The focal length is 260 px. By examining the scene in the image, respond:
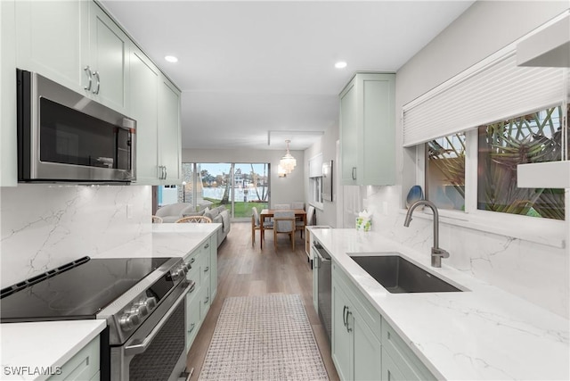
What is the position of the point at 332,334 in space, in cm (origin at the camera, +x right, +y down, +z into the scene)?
(36, 109, 201)

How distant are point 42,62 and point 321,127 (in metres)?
4.48

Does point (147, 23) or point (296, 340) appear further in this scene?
point (296, 340)

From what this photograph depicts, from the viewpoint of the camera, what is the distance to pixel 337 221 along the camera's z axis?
4.66 metres

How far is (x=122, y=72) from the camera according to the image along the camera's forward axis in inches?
68.9

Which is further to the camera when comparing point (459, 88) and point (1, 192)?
point (459, 88)

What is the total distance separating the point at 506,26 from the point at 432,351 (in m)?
1.50

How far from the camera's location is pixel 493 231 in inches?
51.8

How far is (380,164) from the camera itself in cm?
238

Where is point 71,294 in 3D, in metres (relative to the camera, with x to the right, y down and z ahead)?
(-0.97, 0.47, 1.20)

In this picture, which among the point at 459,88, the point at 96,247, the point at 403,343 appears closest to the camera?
the point at 403,343

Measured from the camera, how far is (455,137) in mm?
1776

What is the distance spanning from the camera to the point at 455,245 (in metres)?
1.61

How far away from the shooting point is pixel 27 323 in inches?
37.6

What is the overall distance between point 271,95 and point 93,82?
6.97ft

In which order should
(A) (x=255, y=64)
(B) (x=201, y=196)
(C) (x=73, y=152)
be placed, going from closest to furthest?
1. (C) (x=73, y=152)
2. (A) (x=255, y=64)
3. (B) (x=201, y=196)

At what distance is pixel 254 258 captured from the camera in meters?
4.98

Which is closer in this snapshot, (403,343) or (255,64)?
(403,343)

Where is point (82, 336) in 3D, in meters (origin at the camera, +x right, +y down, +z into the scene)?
(-0.69, 0.49, 0.89)

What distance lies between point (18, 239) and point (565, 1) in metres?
2.60

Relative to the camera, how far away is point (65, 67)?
1.25 m

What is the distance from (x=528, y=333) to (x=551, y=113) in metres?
0.94

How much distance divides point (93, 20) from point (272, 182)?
739 centimetres
